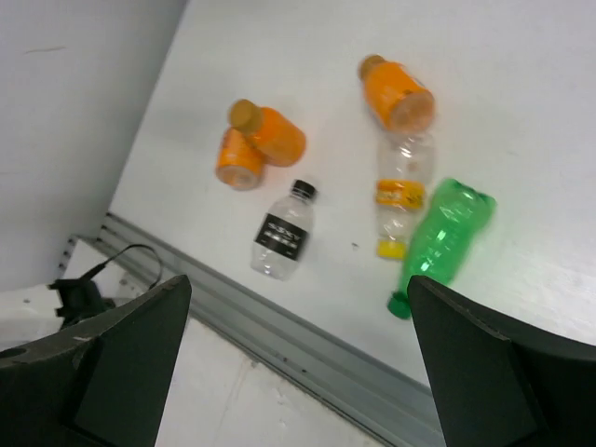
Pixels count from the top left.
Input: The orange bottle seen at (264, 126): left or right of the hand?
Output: Left.
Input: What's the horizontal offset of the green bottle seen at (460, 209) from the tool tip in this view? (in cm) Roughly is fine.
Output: Right by 16cm.
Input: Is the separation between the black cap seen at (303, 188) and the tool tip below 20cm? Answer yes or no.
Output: No.
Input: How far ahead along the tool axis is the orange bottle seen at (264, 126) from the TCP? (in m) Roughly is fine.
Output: 0.33m.
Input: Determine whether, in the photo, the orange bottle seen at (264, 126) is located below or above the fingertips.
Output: Above.
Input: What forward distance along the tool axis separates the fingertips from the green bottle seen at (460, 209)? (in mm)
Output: 165mm.
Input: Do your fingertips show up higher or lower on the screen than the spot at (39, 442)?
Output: Higher.
